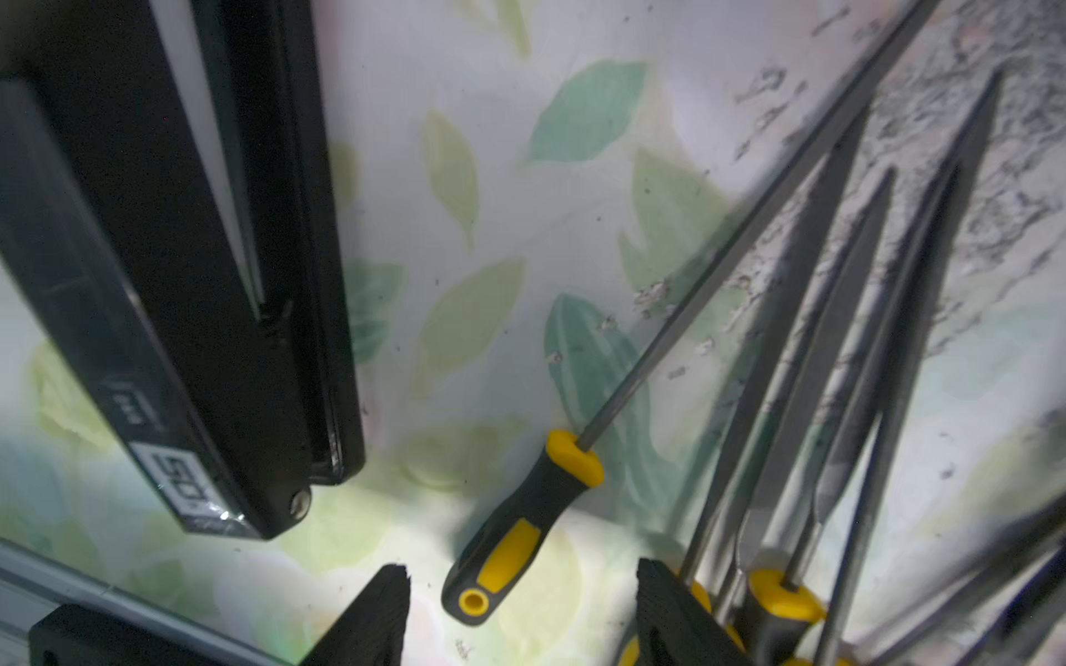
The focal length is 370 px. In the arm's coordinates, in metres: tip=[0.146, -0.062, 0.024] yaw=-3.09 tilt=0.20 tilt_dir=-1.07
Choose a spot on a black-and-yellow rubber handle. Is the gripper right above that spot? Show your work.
Black-and-yellow rubber handle: pixel (497, 556)
Spot straight below the gripper: (524, 551)
Offset right in the picture ≈ -0.007 m
Offset up in the picture ≈ -0.002 m
Picture right, in the arm's axes = (cos(yaw), sin(yaw)) = (cos(-3.09), sin(-3.09)) = (-0.999, -0.052)
Picture up, in the arm's axes = (-sin(yaw), cos(yaw)) = (0.052, -0.999)
Move = offset right × picture right + offset up × picture up = -0.007 × (-0.999, -0.052) + (-0.002) × (0.052, -0.999) = (0.007, 0.002) m
Goal = tip + move = (0.146, -0.062) + (0.007, 0.002) = (0.153, -0.060) m
Distance to move = √(0.007² + 0.002²) = 0.007 m
Lined up (within 0.02 m)? 0.007 < 0.02, so yes
